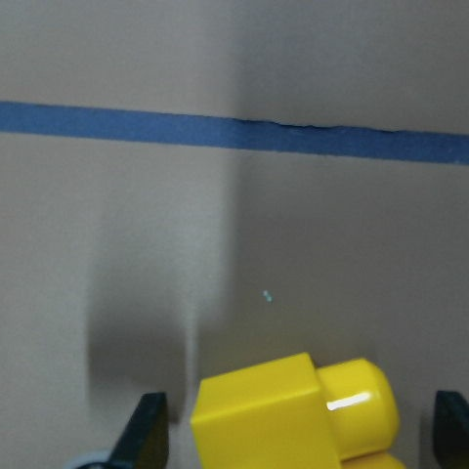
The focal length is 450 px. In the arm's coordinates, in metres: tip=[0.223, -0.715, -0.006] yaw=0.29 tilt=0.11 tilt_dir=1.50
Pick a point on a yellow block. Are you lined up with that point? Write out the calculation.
Yellow block: at (296, 409)
Where the gripper would land: (303, 398)
Offset right in the image ~ -0.005 m
Offset up in the image ~ 0.010 m, after correcting for the viewing angle (in raw pixels, the point is below the landing spot)
Image right, in the arm's axes = (cos(yaw), sin(yaw)) = (cos(0.29), sin(0.29)) = (0.958, 0.286)
Image up, in the arm's axes = (-sin(yaw), cos(yaw)) = (-0.286, 0.958)
Move = offset right * image right + offset up * image up = -0.005 * (0.958, 0.286) + 0.010 * (-0.286, 0.958) = (-0.008, 0.008) m
New position = tip + move = (0.223, -0.715) + (-0.008, 0.008) = (0.215, -0.707) m
Length of the move = sqrt((-0.008)**2 + 0.008**2) = 0.011 m
Lined up (within 0.02 m)? 0.011 < 0.02, so yes
